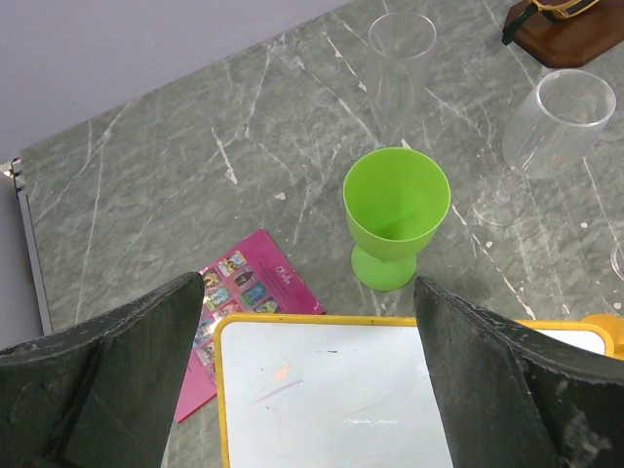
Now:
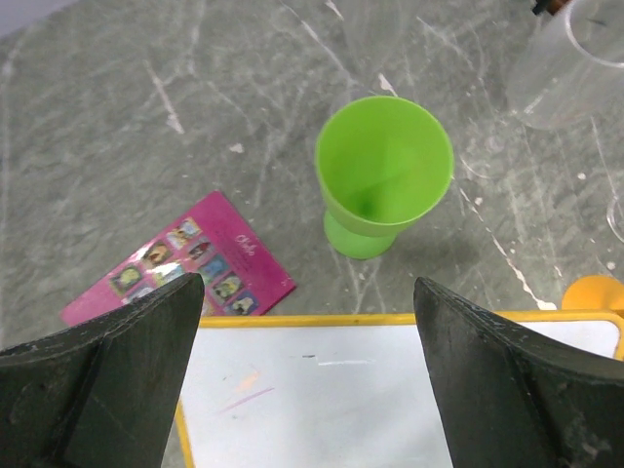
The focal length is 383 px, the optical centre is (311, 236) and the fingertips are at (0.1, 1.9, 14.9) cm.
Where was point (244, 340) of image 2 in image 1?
[279, 335]
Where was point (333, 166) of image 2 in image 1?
[357, 203]
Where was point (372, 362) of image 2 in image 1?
[387, 359]
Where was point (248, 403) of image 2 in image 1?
[280, 393]
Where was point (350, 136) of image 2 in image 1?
[372, 179]
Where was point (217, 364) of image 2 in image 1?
[256, 355]
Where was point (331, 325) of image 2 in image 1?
[351, 324]
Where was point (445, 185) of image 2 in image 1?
[445, 212]
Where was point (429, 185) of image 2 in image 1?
[434, 216]
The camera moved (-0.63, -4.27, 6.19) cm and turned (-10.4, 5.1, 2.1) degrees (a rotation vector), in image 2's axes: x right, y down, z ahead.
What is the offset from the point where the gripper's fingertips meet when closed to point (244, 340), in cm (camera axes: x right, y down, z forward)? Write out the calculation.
Same point in image 1: (279, 335)
Lens distortion: small
Without the rotation = (279, 335) rotated by (10.4, -5.1, -2.1) degrees = (248, 266)
Disparity in y = 266 - 340 = -74 px
Pixels from centre = 266 - 236 = 30 px
Depth = (focal length * move down - pixels from centre * move ahead) / disparity = (383 * (-4.27) - 30 * 6.19) / (-74) = (-1635.41 - 185.7) / (-74) = -1821.11 / (-74) = 24.6 cm
Right of the camera = (x - centre x) * depth / focal length = (244 - 311) * 24.6 / 383 = -4.3 cm
Down from the camera = (y - centre y) * depth / focal length = (340 - 236) * 24.6 / 383 = 6.7 cm
From the fingertips = (right, down, depth) - fingertips = (-4.3, 6.7, 24.6) - (0.1, 1.9, 14.9) = (-4.4, 4.8, 9.7) cm
Between the fingers? no
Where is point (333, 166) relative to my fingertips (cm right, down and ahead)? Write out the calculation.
Same point in image 1: (357, 203)
Lens distortion: small
Without the rotation = (357, 203) rotated by (10.4, -5.1, -2.1) degrees = (321, 130)
Disparity in y = 130 - 166 = -36 px
Pixels from centre = 130 - 236 = -106 px
Depth = (focal length * move down - pixels from centre * move ahead) / disparity = (383 * (-4.27) - (-106) * 6.19) / (-36) = (-1635.41 - (-656.14)) / (-36) = -979.27 / (-36) = 27.2 cm
Right of the camera = (x - centre x) * depth / focal length = (333 - 311) * 27.2 / 383 = 1.6 cm
Down from the camera = (y - centre y) * depth / focal length = (166 - 236) * 27.2 / 383 = -5.0 cm
From the fingertips = (right, down, depth) - fingertips = (1.6, -5.0, 27.2) - (0.1, 1.9, 14.9) = (1.5, -6.9, 12.3) cm
Between the fingers? no
